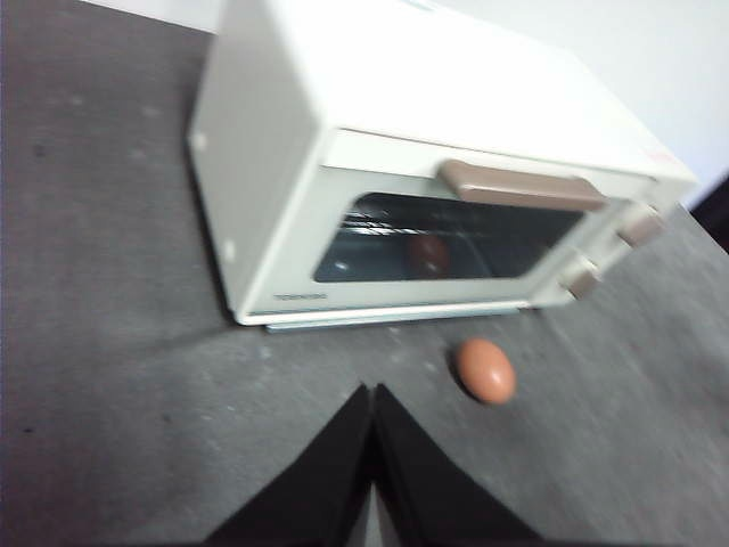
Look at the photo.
Which lies at a shorter distance from the camera: the surface at (590, 359) or the surface at (352, 368)?
1. the surface at (590, 359) 2. the surface at (352, 368)
-> 2
The surface at (80, 252) vs the egg near (488, 372), which is nearer the lens?
1. the surface at (80, 252) 2. the egg near (488, 372)
-> 1
The surface at (570, 275) or the surface at (226, 121), which one's closer?
1. the surface at (226, 121) 2. the surface at (570, 275)
-> 1
How far is the surface at (50, 236) from me, looking through this camera?
1. 124.6 centimeters 2. 37.9 centimeters 3. 68.8 centimeters
-> 2
The surface at (570, 415): less than 30 centimeters from camera?
1. Yes 2. No
-> 2
Estimate the real-world distance between the egg near (488, 372) and the surface at (352, 368).
1. 11.9 centimeters 2. 6.9 centimeters
-> 1
